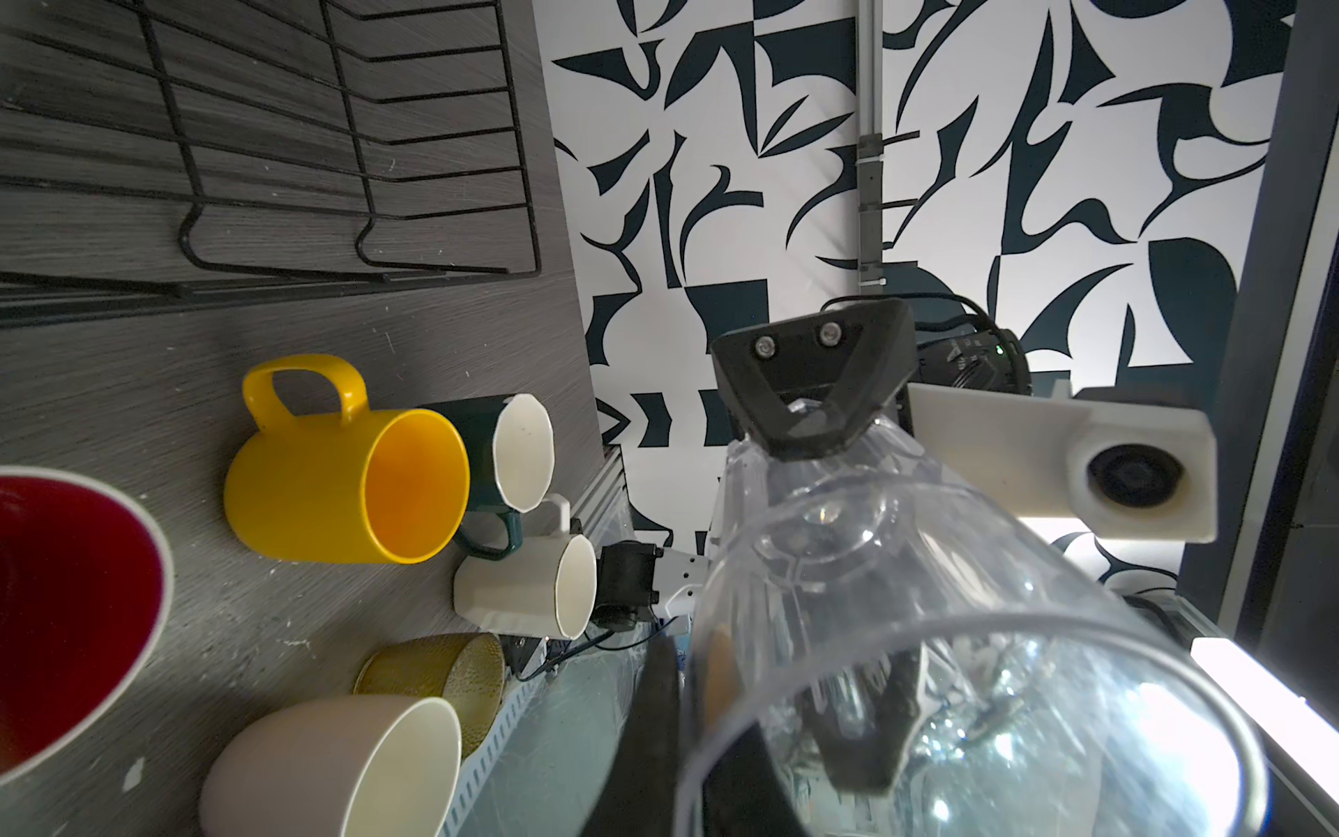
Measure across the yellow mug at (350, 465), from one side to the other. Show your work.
Real size ≈ 9.1 cm
Edges: (333, 562), (365, 386)
Size in the image = √((365 − 333)² + (562 − 386)²) = 179 px
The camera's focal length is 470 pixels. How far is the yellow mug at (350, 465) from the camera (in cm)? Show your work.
Distance = focal length × real size ÷ size in the image = 470 × 9.1 ÷ 179 = 23.9 cm
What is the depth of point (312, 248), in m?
0.308
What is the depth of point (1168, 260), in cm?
64.0
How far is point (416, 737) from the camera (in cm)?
27.9
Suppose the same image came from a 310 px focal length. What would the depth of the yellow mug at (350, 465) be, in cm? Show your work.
Distance = focal length × real size ÷ size in the image = 310 × 9.1 ÷ 179 = 15.8 cm
